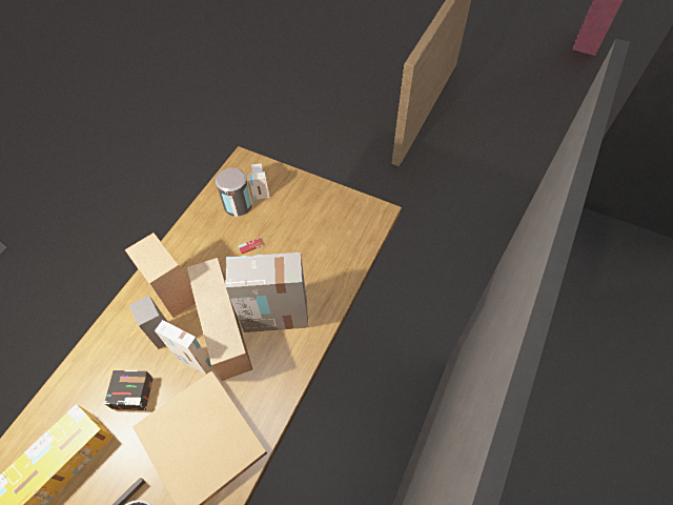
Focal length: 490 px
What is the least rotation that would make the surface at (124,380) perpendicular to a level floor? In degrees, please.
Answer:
Around 90 degrees
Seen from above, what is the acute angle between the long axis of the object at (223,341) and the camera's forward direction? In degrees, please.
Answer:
Around 20 degrees
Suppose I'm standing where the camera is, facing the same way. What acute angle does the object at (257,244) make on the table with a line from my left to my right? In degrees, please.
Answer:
Around 26 degrees
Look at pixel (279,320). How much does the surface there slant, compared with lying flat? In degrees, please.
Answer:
Around 90 degrees
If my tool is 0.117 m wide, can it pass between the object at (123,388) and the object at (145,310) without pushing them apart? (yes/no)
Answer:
No
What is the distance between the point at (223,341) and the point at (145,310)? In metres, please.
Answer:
Around 0.168 m
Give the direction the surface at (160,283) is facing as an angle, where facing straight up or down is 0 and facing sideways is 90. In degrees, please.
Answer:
Around 89 degrees
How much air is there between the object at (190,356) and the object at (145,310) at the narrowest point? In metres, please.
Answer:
Around 0.033 m
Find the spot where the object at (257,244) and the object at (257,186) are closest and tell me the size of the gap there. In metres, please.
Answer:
Around 0.126 m
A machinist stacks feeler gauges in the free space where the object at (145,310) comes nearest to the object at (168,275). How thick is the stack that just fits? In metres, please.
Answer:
Around 0.013 m
